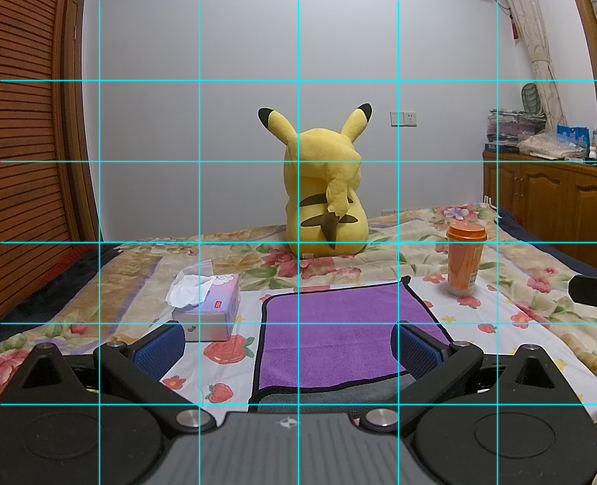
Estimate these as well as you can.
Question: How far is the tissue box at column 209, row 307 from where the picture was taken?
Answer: 19.0 inches.

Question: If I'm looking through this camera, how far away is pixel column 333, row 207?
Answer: 32.0 inches.

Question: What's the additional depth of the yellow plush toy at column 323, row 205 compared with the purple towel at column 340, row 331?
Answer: 14.0 inches.

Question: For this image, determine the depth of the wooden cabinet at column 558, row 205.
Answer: 47.2 inches.

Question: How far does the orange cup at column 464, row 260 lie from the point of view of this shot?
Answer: 21.4 inches.

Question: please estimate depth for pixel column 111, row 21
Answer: 55.9 inches.

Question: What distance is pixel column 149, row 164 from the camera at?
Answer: 68.3 inches.

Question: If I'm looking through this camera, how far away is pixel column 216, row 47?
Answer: 61.6 inches.

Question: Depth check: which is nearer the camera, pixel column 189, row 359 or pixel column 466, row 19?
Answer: Pixel column 189, row 359.

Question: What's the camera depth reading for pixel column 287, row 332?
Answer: 19.6 inches.

